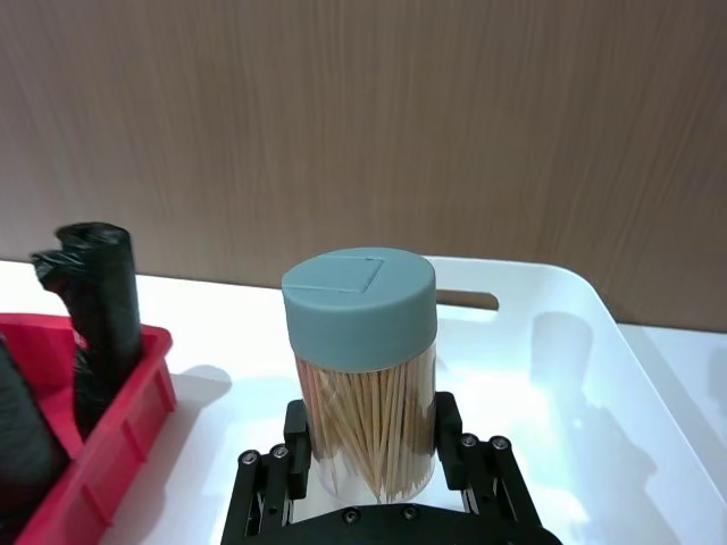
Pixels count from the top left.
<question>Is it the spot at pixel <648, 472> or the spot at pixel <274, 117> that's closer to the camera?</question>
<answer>the spot at pixel <648, 472></answer>
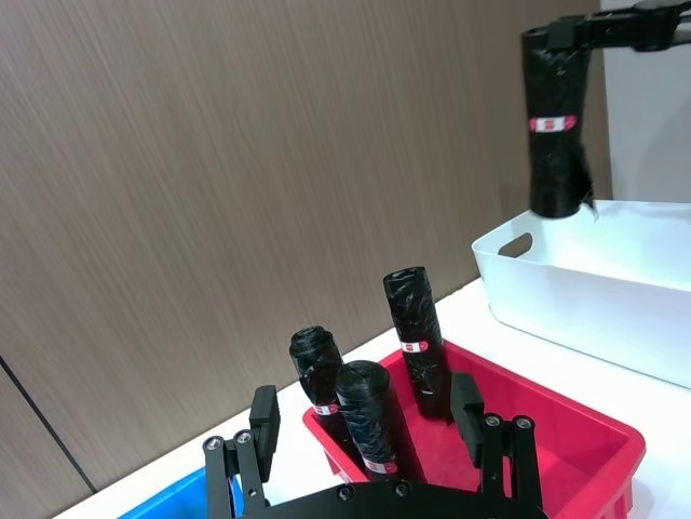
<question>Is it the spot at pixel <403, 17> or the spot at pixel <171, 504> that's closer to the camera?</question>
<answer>the spot at pixel <171, 504></answer>
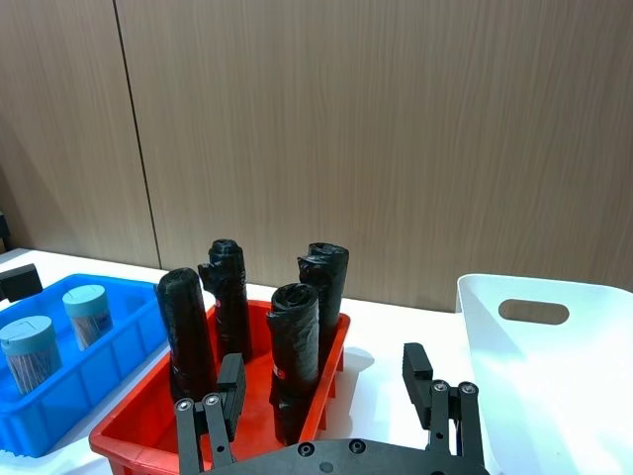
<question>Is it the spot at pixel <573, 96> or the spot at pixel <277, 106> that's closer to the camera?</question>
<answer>the spot at pixel <573, 96></answer>
